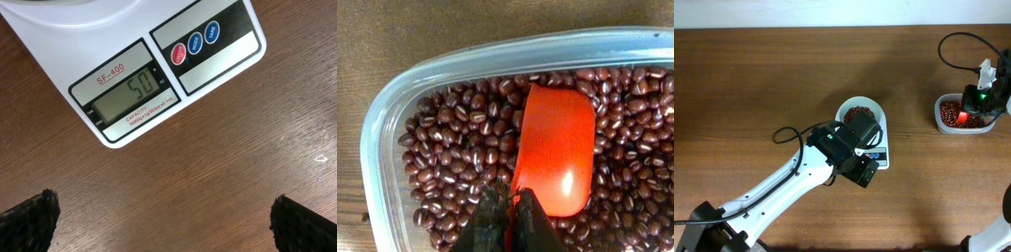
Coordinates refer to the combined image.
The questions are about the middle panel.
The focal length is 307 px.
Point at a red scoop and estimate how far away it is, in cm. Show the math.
Position in the image: (556, 151)
Edges: (519, 146), (593, 158)
Apparent span = sqrt((593 - 519)**2 + (158 - 146)**2) = 75 px
Real span ~ 3.0 cm
Distance from the camera = focal length * real span / apparent span = 307 * 3.0 / 75 = 12.3 cm
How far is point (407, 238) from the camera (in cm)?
13.9
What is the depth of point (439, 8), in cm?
19.0
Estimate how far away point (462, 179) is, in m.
0.137
